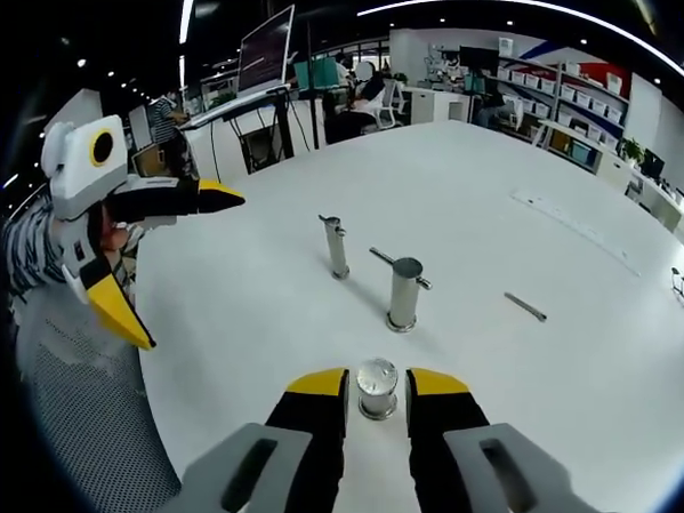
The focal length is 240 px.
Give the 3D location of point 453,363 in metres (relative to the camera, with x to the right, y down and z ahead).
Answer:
(0.083, 0.081, 0.156)

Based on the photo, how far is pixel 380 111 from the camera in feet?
7.207

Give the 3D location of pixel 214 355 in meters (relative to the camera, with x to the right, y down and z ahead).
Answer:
(-0.115, 0.085, 0.179)

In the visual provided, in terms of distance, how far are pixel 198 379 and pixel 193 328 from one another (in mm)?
58

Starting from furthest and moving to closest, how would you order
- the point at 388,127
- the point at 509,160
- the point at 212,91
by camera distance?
the point at 212,91 → the point at 388,127 → the point at 509,160

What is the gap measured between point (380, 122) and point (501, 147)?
76.64 inches

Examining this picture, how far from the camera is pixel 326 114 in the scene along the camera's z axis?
2094 millimetres

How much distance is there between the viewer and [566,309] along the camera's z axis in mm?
165

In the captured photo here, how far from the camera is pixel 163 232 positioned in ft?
1.173

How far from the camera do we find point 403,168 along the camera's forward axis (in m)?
0.426

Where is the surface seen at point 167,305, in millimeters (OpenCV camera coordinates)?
(-208, 55, 227)

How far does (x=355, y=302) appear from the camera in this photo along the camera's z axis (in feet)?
0.693

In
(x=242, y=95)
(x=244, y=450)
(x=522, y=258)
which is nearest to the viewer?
(x=244, y=450)

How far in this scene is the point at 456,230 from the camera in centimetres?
27.4

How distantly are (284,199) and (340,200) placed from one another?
0.302 ft

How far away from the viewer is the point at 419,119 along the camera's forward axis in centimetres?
297.4

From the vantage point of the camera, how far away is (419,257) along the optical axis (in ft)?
0.804

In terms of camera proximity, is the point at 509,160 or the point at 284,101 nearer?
the point at 509,160

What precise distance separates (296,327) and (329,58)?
6.014ft

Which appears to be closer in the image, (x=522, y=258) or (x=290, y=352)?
(x=290, y=352)

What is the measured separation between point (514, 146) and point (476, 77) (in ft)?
11.637

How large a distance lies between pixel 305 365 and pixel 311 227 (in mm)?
178
